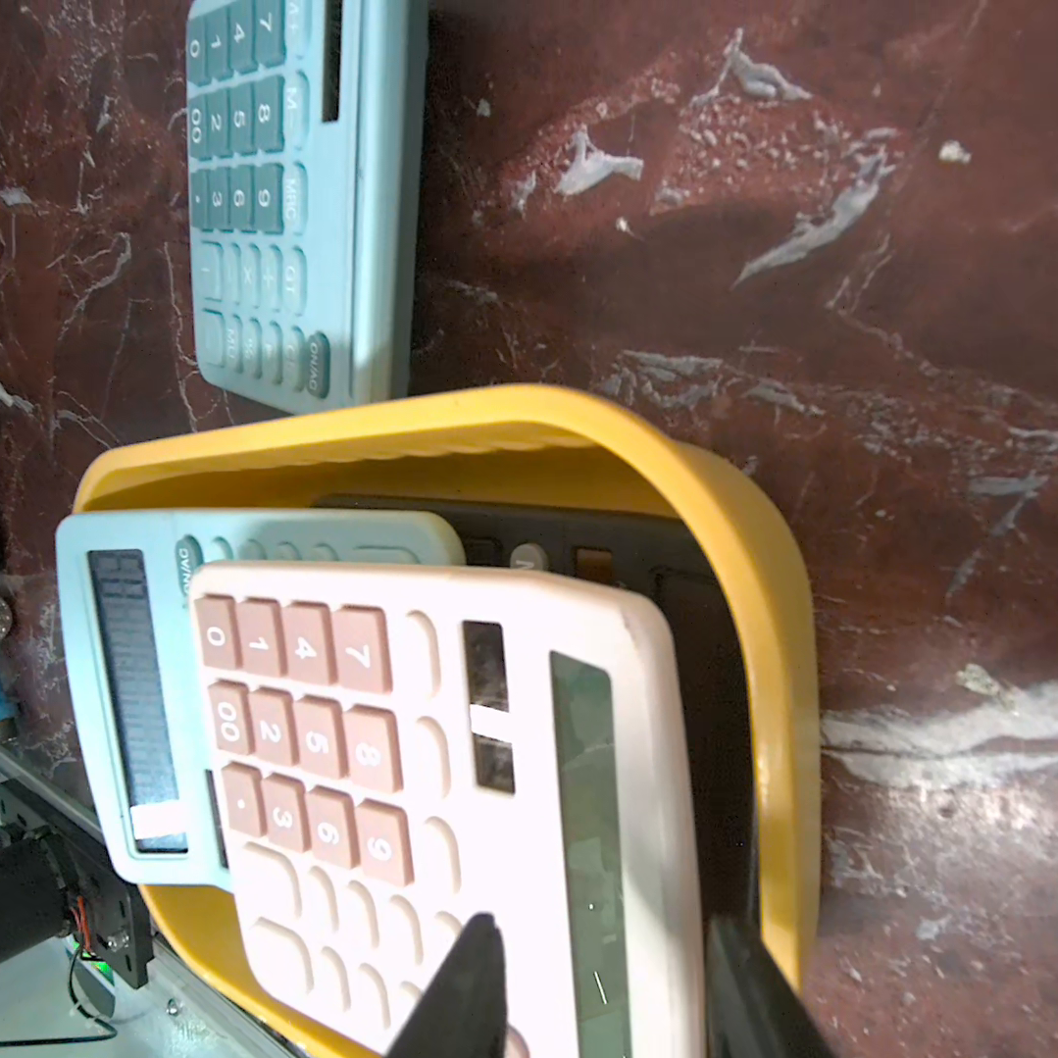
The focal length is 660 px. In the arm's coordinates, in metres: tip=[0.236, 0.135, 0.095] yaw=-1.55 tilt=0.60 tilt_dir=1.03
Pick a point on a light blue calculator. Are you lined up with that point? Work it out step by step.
Light blue calculator: pixel (129, 557)
Where the gripper would land if lowered straight down: (648, 902)
Gap right in the picture: about -0.189 m
Gap up in the picture: about 0.038 m
Picture right, in the arm's axes = (cos(yaw), sin(yaw)) = (cos(-1.55), sin(-1.55)) = (0.021, -1.000)
Picture up, in the arm's axes = (-sin(yaw), cos(yaw)) = (1.000, 0.021)
Move = gap right * picture right + gap up * picture up = -0.189 * (0.021, -1.000) + 0.038 * (1.000, 0.021) = (0.034, 0.190) m
Target = tip + move = (0.236, 0.135) + (0.034, 0.190) = (0.270, 0.325) m
Distance to move = sqrt(0.034^2 + 0.190^2) = 0.193 m
Lined up (within 0.02 m)? 0.193 >= 0.02, so no
